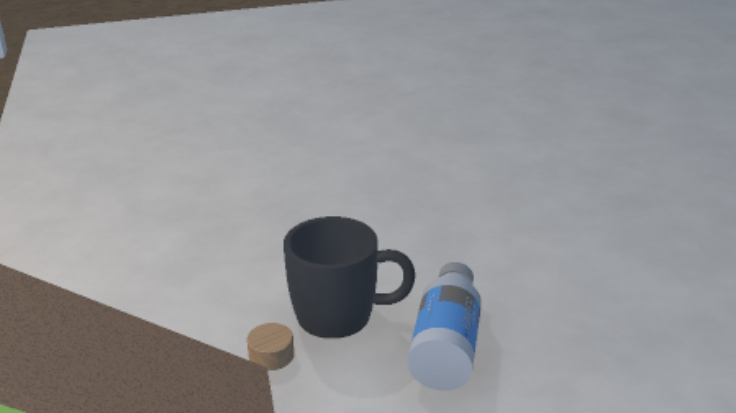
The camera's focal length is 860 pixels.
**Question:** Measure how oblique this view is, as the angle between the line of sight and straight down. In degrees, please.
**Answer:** 59

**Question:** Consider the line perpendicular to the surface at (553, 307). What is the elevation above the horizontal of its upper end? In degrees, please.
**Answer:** 90

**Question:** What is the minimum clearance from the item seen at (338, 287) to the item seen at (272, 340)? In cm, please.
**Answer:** 2

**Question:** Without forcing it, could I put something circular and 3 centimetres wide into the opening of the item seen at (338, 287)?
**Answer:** yes

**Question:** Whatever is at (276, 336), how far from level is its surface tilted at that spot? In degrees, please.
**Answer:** 0

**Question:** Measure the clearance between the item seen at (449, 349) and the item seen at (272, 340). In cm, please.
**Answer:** 10

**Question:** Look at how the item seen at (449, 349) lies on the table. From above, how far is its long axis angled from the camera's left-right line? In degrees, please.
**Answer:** 79

